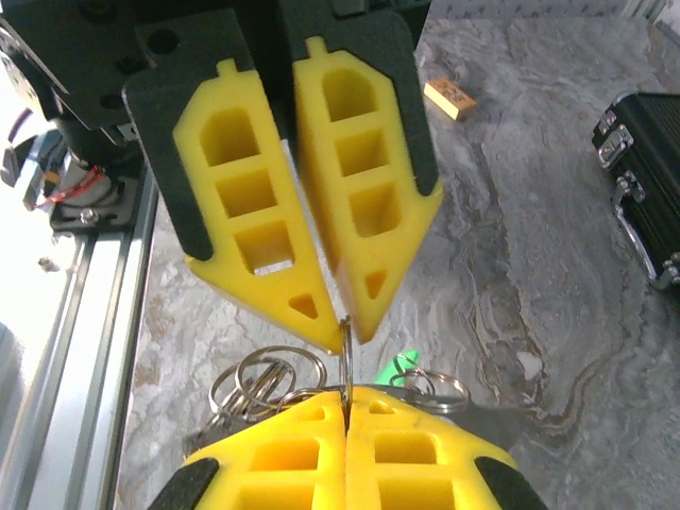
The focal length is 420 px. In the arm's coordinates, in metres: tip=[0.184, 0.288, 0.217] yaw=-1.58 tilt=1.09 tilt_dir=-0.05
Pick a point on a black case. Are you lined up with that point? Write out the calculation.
Black case: pixel (635, 135)
Where the gripper would land if it went straight down: (319, 508)
Gap right in the picture ≈ 0.286 m
Gap up in the picture ≈ 0.290 m
Picture right, in the arm's axes = (cos(yaw), sin(yaw)) = (cos(-1.58), sin(-1.58)) = (-0.009, -1.000)
Picture up, in the arm's axes = (-sin(yaw), cos(yaw)) = (1.000, -0.009)
Move = gap right * picture right + gap up * picture up = 0.286 * (-0.009, -1.000) + 0.290 * (1.000, -0.009) = (0.287, -0.289) m
New position = tip + move = (0.184, 0.288) + (0.287, -0.289) = (0.471, -0.001) m
Distance to move = sqrt(0.287^2 + (-0.289)^2) = 0.407 m
Lined up (within 0.02 m)? 0.407 >= 0.02, so no
